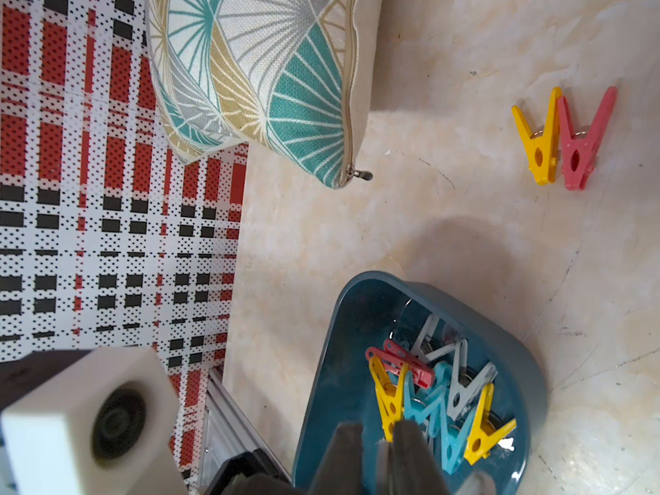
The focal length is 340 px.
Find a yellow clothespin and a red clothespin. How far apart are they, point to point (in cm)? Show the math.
Yellow clothespin: pixel (540, 147), depth ≈ 21.7 cm
Red clothespin: pixel (391, 355), depth ≈ 27.1 cm
Gap in the image plane ≈ 16.5 cm
Depth gap = 27.1 - 21.7 = 5.4 cm
Distance = √(gap in the image plane² + depth gap²) = √(16.5² + 5.4²) = 17.4 cm
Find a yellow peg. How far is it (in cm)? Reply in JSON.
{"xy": [388, 393], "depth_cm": 26.8}
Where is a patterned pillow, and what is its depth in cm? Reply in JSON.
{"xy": [262, 24], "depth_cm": 22.1}
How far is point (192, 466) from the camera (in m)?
0.660
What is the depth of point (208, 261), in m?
0.604
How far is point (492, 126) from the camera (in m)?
0.253
